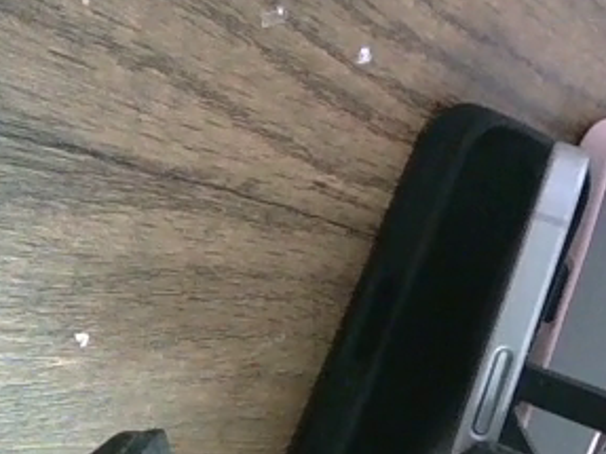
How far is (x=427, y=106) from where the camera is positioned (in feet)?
0.593

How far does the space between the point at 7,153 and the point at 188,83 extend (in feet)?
0.100

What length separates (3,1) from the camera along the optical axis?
0.364 feet

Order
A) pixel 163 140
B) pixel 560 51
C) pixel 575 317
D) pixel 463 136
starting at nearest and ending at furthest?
1. pixel 163 140
2. pixel 463 136
3. pixel 560 51
4. pixel 575 317

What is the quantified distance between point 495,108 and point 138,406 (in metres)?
0.108

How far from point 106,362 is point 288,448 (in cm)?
6.2

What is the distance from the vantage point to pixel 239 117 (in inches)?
5.73

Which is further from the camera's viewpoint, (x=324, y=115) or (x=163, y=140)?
(x=324, y=115)

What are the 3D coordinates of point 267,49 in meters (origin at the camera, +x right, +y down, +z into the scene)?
(-0.006, -0.031, 0.144)

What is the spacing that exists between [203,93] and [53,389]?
5.4 centimetres

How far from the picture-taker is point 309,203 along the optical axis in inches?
6.57

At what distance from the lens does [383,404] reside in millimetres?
195

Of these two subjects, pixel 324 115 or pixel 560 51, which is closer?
pixel 324 115

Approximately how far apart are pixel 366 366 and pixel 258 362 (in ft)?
0.087

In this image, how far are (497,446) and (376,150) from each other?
0.211ft

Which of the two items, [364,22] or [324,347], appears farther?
[324,347]

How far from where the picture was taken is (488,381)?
16.3 cm

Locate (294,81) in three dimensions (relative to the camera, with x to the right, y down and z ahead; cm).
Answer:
(-0.1, -2.7, 15.1)

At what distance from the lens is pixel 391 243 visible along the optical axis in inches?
7.25

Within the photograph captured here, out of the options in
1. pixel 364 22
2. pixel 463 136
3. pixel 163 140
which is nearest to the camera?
pixel 163 140

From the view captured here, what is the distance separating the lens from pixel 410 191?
0.598ft

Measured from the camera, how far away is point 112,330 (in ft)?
0.477

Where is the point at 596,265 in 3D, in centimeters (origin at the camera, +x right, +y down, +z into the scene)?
(9.0, 1.2, 24.7)
